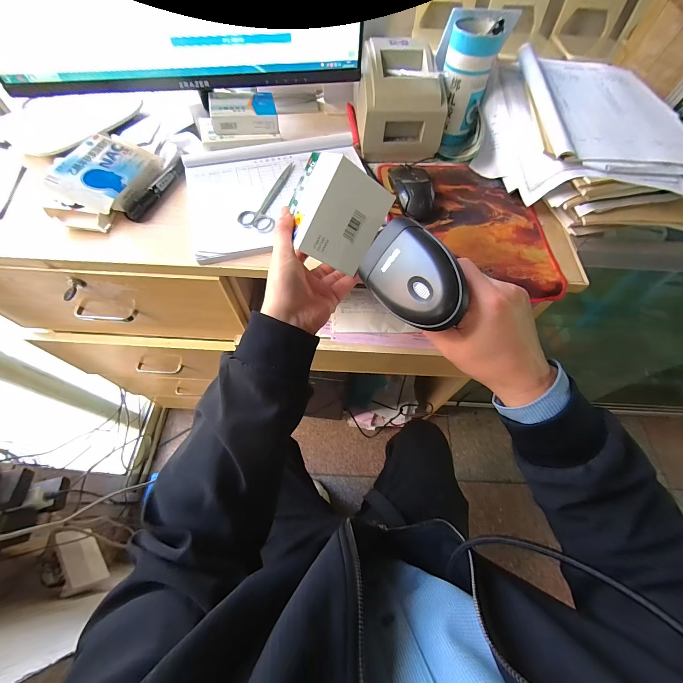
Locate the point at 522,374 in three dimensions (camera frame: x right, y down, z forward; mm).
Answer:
(150, 27, 251)

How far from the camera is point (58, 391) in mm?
707

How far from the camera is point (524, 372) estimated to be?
9.90 inches

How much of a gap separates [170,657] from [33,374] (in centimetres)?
75.7

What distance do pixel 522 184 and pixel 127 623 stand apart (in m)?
0.652

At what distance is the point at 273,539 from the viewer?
1.609ft

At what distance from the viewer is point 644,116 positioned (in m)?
0.445

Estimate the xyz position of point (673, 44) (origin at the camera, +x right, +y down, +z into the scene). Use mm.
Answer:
(675, -604, 616)

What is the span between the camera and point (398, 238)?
0.258m

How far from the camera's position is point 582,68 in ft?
1.690

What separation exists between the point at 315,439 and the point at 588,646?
3.019ft

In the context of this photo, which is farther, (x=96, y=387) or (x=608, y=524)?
(x=96, y=387)

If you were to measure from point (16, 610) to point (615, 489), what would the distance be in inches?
34.43

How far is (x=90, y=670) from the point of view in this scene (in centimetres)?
17.7

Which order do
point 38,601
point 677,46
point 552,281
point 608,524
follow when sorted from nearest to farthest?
point 608,524 → point 552,281 → point 38,601 → point 677,46

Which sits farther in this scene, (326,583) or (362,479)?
(362,479)

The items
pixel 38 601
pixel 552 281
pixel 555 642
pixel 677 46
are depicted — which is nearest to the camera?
pixel 555 642

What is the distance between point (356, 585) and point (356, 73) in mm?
675

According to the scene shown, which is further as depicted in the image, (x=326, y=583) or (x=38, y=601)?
(x=38, y=601)

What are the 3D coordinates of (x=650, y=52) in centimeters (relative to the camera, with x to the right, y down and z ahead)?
(66.4, -62.0, 65.0)

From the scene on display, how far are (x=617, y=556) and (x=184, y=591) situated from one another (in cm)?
34.4

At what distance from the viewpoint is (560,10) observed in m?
1.775

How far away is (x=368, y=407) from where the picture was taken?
100.3 centimetres
